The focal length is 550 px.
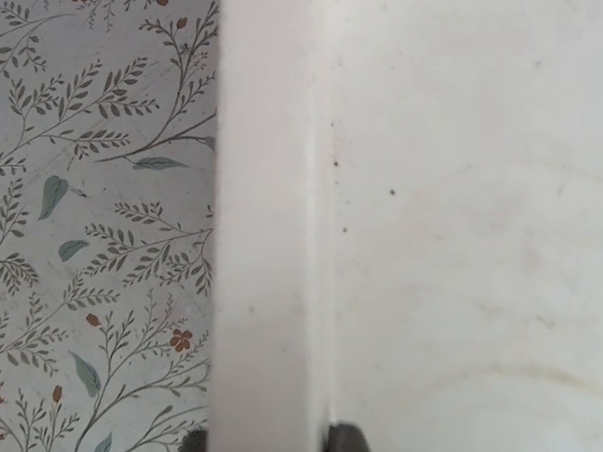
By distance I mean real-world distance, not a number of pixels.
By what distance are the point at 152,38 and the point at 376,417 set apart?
0.329 meters

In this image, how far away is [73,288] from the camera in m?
0.380

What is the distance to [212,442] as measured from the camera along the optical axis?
0.079 m

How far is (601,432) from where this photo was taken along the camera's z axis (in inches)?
4.32

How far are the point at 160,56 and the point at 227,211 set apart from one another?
1.066ft

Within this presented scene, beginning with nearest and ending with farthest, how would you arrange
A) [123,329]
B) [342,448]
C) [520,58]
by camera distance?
1. [342,448]
2. [520,58]
3. [123,329]

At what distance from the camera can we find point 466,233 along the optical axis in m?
0.114

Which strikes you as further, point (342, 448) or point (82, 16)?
point (82, 16)

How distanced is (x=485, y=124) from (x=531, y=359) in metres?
0.044

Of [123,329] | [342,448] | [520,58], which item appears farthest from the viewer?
[123,329]

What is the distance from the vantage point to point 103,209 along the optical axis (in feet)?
1.245

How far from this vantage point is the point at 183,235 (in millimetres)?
367

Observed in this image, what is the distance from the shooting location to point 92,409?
0.373 meters

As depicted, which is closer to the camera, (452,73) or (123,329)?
(452,73)

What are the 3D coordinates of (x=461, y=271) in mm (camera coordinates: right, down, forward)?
(32, 8, 114)

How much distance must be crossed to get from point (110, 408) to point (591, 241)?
1.093 ft

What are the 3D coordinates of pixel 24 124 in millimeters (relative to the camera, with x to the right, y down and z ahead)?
(-204, -71, 394)

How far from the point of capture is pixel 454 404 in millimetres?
115

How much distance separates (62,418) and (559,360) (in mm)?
348

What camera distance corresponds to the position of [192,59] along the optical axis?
1.217 ft

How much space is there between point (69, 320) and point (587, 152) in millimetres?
351

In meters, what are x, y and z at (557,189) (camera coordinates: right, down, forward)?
(0.052, -0.007, 0.112)
